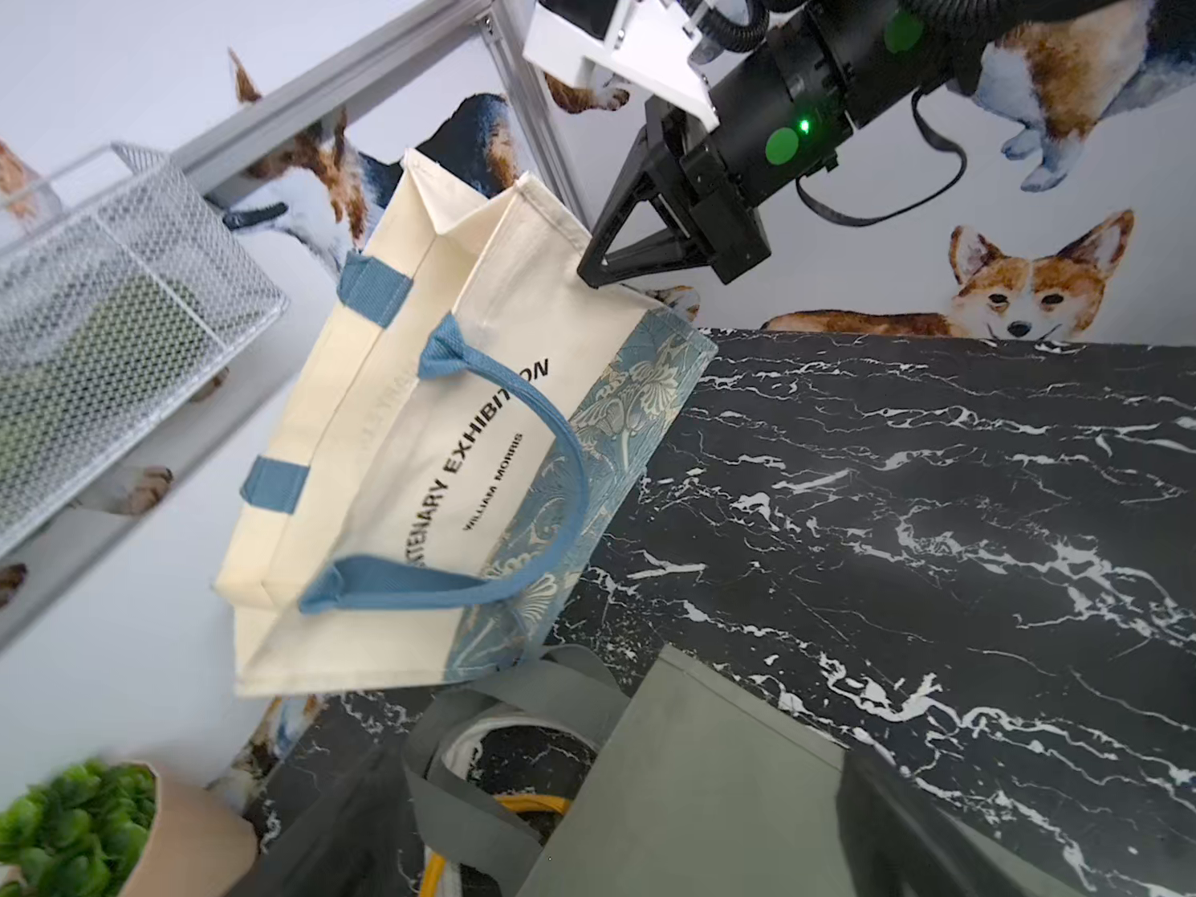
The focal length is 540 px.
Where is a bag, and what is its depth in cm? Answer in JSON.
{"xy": [419, 530], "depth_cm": 37.3}
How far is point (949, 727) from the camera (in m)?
0.38
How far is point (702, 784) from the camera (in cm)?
36.6
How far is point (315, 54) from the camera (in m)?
0.51
